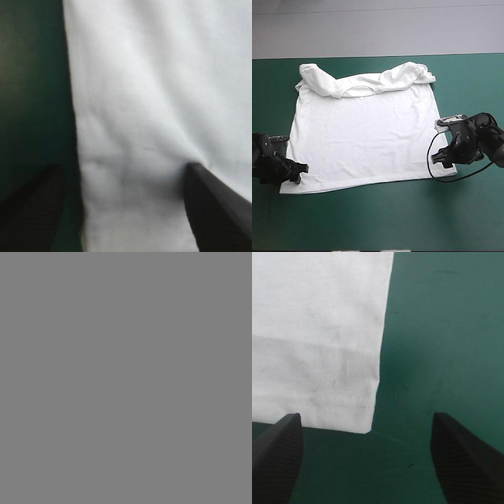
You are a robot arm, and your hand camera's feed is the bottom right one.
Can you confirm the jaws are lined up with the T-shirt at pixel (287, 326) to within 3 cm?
no
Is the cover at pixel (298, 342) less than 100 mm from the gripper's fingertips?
yes
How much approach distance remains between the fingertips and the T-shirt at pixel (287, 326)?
54 mm
